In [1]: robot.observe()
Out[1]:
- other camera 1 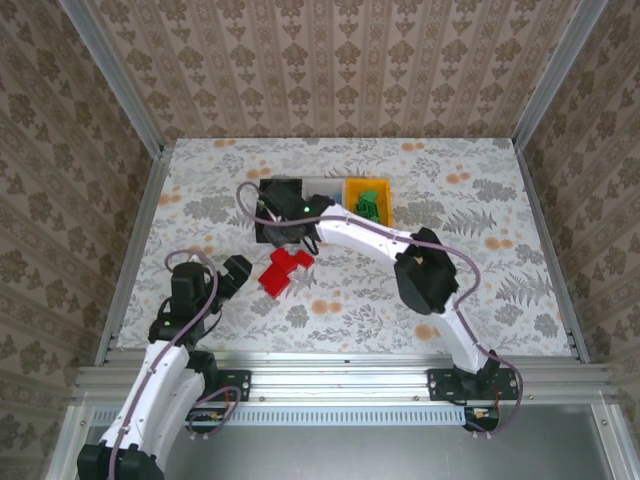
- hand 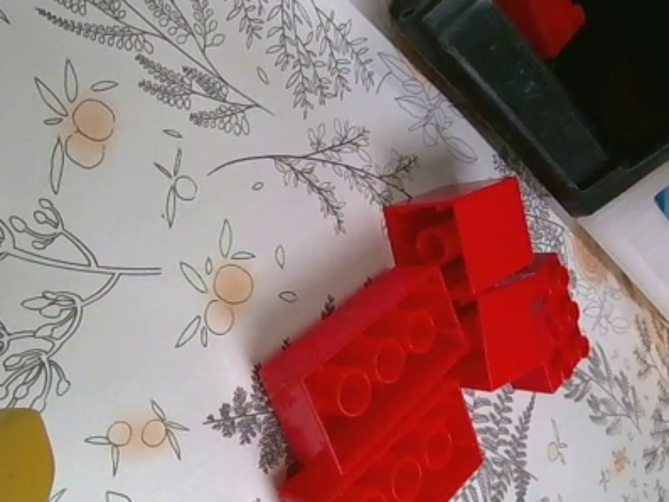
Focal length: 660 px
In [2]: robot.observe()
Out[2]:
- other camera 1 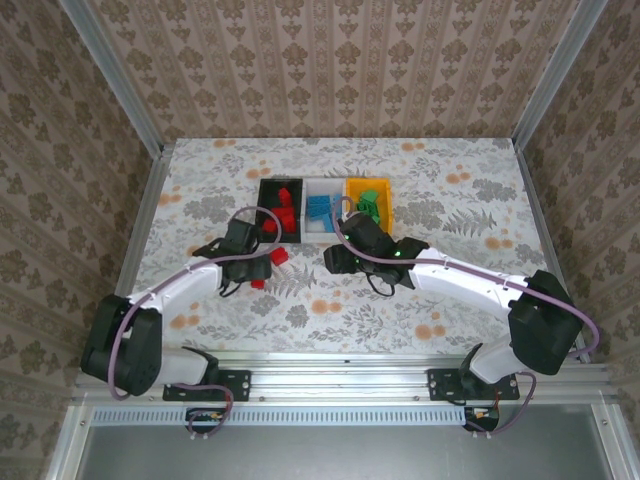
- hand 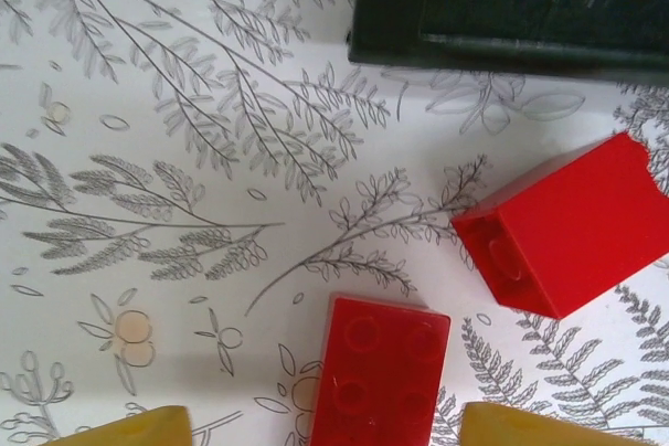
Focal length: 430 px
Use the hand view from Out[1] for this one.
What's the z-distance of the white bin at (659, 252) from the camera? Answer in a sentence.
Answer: The distance from the camera to the white bin at (659, 252) is 11.4 in.
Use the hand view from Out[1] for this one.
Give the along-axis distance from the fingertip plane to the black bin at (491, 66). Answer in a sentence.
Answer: The axial distance from the jaws to the black bin at (491, 66) is 5.8 in.
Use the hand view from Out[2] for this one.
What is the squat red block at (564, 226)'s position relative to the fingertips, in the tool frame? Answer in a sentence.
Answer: The hand-frame displacement from the fingertips to the squat red block at (564, 226) is 2.2 in right, 1.4 in up and 1.1 in forward.
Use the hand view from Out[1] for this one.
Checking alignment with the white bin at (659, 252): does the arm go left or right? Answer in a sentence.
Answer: The side of the gripper that the white bin at (659, 252) is on is the right.
